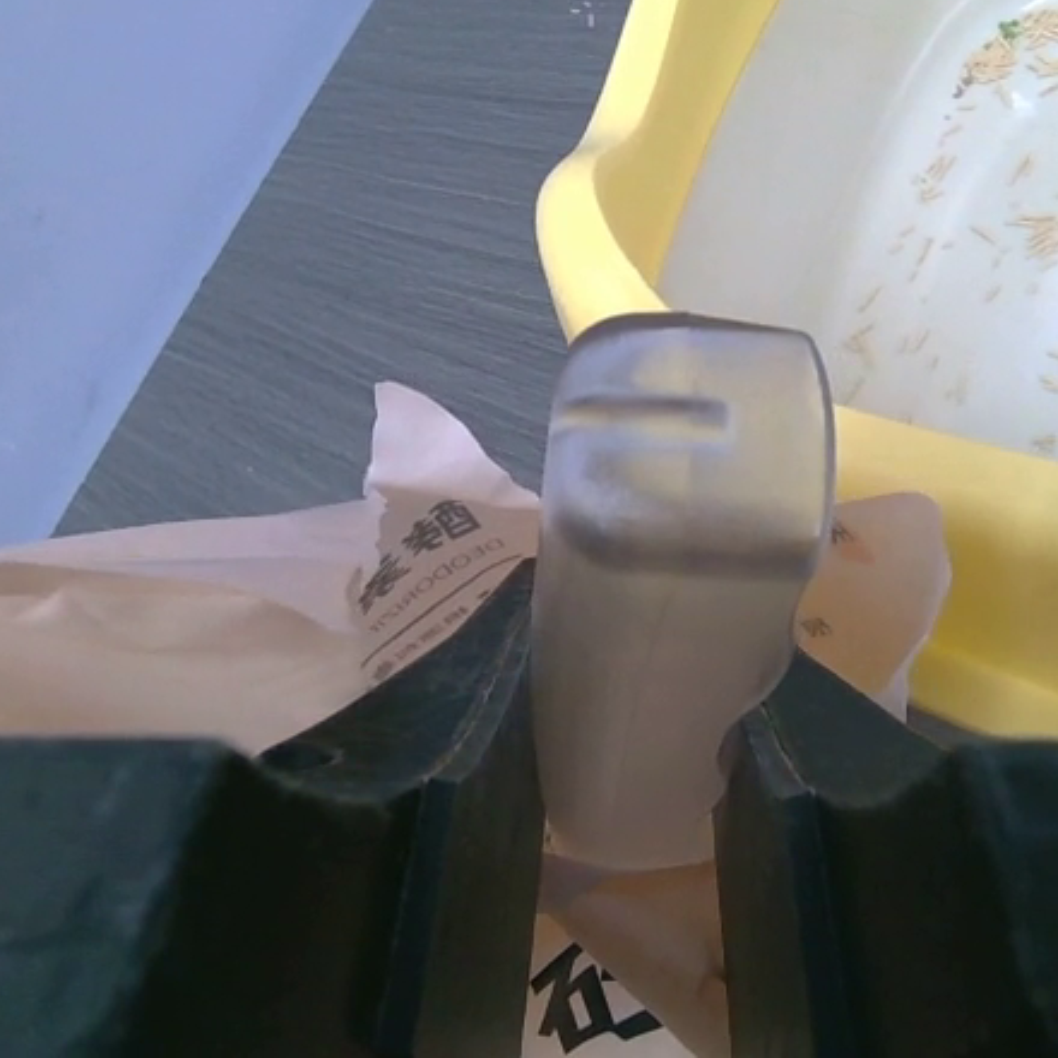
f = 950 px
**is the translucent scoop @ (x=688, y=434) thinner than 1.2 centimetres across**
No.

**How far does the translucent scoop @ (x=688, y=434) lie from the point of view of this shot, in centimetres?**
8.9 centimetres.

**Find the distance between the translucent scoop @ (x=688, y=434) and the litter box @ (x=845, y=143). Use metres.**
0.257 metres.

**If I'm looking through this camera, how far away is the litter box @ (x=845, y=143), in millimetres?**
313 millimetres.

